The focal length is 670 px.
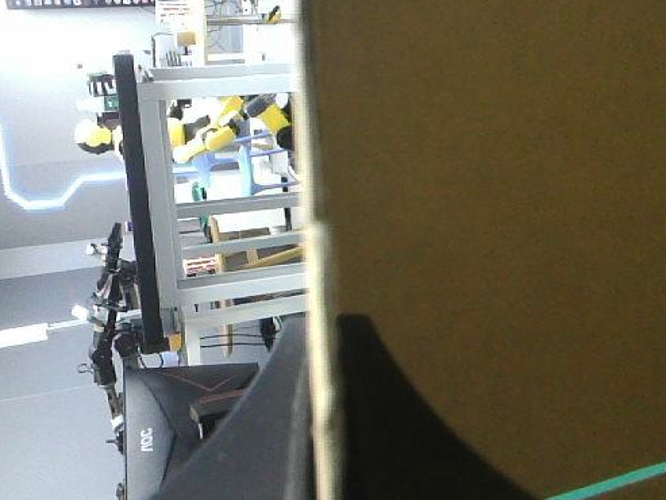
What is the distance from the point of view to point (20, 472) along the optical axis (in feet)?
9.687

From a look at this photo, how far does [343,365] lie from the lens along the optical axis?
0.099 meters

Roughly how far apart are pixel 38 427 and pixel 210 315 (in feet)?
6.185

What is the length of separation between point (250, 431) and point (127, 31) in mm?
4994

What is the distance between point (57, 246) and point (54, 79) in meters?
1.190

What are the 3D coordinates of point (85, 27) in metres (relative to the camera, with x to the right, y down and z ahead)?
(-1.709, -1.538, 4.506)

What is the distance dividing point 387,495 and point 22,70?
5.014 m

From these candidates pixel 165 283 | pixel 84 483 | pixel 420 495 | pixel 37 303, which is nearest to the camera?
pixel 420 495

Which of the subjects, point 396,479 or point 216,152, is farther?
point 216,152

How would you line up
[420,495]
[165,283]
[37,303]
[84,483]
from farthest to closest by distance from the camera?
1. [37,303]
2. [84,483]
3. [165,283]
4. [420,495]

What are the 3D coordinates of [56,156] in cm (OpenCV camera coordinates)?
(-195.1, -66.4, 466.3)

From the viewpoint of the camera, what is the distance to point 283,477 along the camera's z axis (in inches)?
2.85

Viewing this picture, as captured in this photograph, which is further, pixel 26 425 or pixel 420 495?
pixel 26 425

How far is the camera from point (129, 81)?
1356mm

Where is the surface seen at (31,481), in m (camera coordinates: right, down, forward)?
(-1.264, 0.966, 2.913)

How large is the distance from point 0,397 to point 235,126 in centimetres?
180.4

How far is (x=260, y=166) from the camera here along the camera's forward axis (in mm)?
3836

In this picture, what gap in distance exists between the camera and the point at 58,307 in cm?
435.4

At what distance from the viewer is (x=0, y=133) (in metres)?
4.506

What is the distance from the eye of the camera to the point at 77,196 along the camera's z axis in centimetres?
477.9

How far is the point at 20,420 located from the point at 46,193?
201.1 cm

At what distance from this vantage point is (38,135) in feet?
15.053
